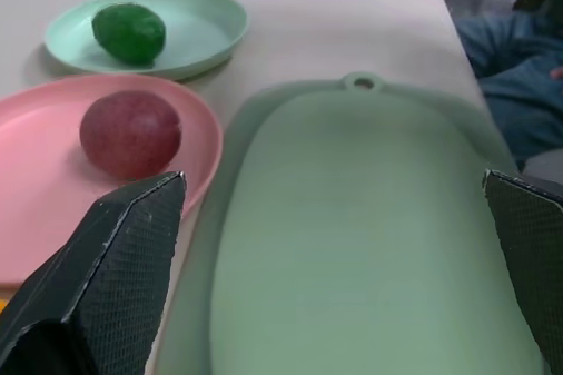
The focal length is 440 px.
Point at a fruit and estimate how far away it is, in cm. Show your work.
Location: (131, 134)
Opposite edges: (79, 135), (180, 135)
Size in the image = 180 - 79 = 101 px
Actual size ~ 6.1 cm
Distance from the camera = focal length * actual size / size in the image = 440 * 6.1 / 101 = 26.6 cm
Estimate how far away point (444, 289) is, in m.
0.234
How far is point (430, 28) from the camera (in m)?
0.491
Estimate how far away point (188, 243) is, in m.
0.257
